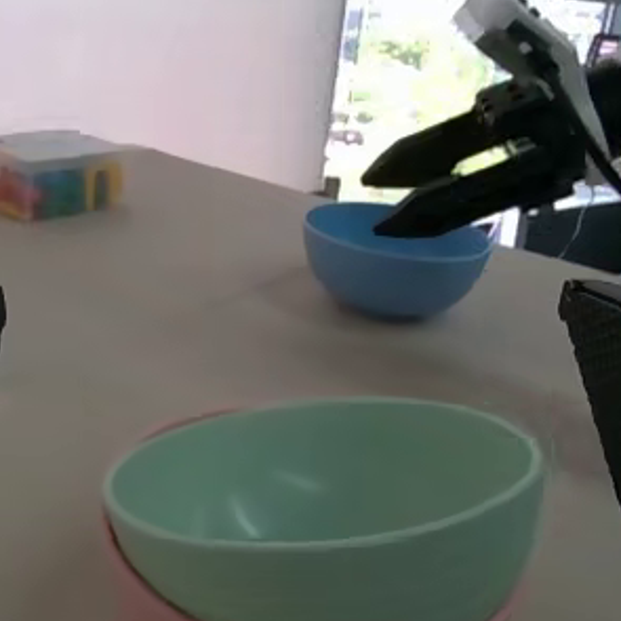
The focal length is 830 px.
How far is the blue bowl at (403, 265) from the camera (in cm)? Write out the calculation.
Real size ≈ 11.2 cm
Opposite edges: (306, 242), (474, 283)
Apparent size = √((474 − 306)² + (283 − 242)²) = 173 px
Distance from the camera = focal length × real size ÷ apparent size = 830 × 11.2 ÷ 173 = 53.7 cm
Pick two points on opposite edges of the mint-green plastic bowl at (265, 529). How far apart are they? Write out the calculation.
Real size ≈ 11.4 cm
Opposite edges: (114, 529), (535, 529)
Apparent size = 535 − 114 = 421 px
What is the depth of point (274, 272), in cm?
62.5
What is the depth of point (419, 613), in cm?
20.0
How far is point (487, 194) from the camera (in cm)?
41.5
